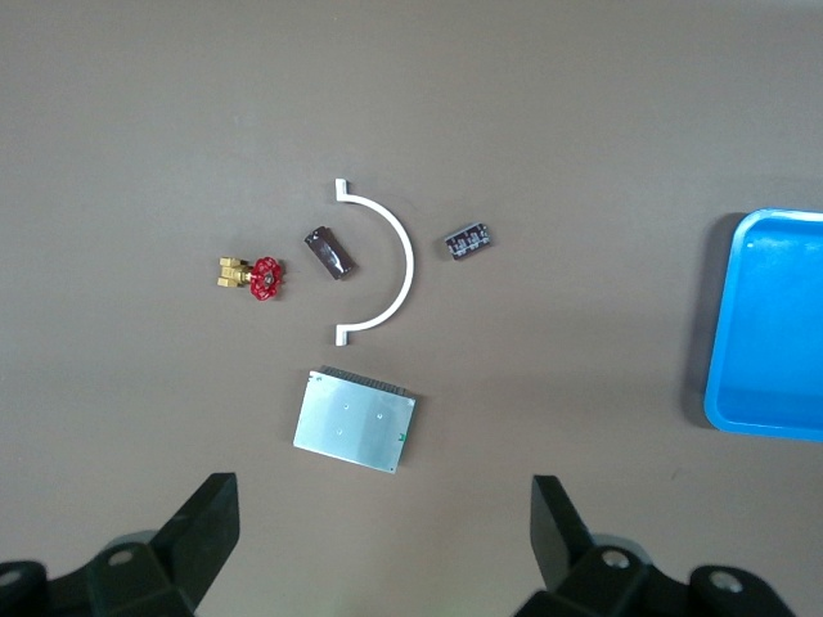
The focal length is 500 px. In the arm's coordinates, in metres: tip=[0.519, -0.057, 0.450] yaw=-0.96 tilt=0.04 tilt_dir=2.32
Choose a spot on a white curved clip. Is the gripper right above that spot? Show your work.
White curved clip: at (341, 334)
Spot straight below the gripper: (423, 329)
Gap right in the image: about -0.098 m
Gap up in the image: about -0.002 m
Image right, in the arm's axes = (cos(yaw), sin(yaw)) = (cos(-0.96), sin(-0.96)) = (0.574, -0.819)
Image up, in the arm's axes = (-sin(yaw), cos(yaw)) = (0.819, 0.574)
Move = gap right * image right + gap up * image up = -0.098 * (0.574, -0.819) + (-0.002) * (0.819, 0.574) = (-0.058, 0.079) m
Goal = tip + move = (0.519, -0.057) + (-0.058, 0.079) = (0.461, 0.022) m
Length of the move = sqrt((-0.058)^2 + 0.079^2) = 0.098 m
Lined up (within 0.02 m)? 0.098 >= 0.02, so no
